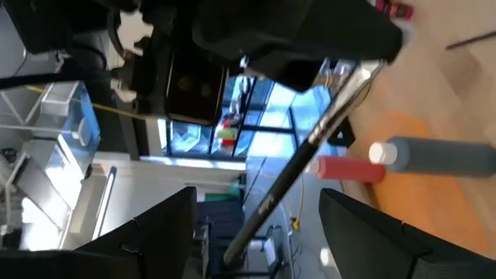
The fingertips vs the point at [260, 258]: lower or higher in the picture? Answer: The fingertips are higher in the picture.
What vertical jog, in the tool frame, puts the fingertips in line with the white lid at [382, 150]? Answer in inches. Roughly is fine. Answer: The gripper's vertical error to the white lid at [382, 150], expressed in its own frame, is 2 in down.
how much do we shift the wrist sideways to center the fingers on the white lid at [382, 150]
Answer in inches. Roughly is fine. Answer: 7 in right to line up with the white lid at [382, 150].
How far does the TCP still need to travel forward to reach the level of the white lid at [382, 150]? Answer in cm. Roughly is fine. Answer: 22 cm more.
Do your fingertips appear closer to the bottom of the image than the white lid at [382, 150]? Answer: Yes.
